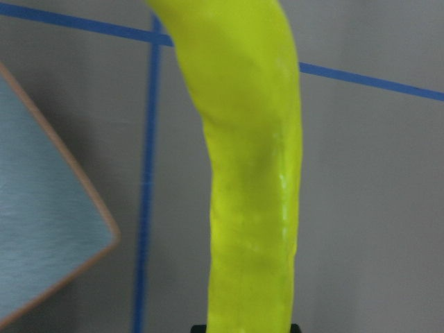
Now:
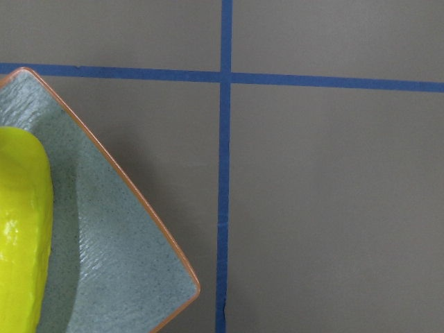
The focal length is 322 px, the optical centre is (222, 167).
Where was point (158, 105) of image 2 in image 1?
[84, 58]
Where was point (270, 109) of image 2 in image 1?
hidden
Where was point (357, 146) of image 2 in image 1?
hidden
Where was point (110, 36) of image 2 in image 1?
out of view
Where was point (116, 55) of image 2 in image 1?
out of view
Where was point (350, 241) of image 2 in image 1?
hidden
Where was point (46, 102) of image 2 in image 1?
out of view
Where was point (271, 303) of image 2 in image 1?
[190, 259]
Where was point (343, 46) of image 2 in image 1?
hidden
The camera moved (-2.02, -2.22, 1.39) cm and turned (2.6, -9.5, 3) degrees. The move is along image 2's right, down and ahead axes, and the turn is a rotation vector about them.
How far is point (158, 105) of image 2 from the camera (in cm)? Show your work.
Same point in image 1: (84, 58)
Lens distortion: small
Without the rotation = (84, 58) rotated by (-2.6, 9.5, -3) degrees = (140, 85)
Disparity in y = 85 - 105 = -20 px
Pixels from centre = 85 - 167 = -82 px
Depth = (focal length · move down - pixels from centre · move ahead) / disparity = (322 · (-2.22) - (-82) · 1.39) / (-20) = (-714.84 - (-113.98)) / (-20) = -600.86 / (-20) = 30.0 cm
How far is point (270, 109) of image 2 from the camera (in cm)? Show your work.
Same point in image 1: hidden, so can't triangulate
Depth ≈ 30.9 cm
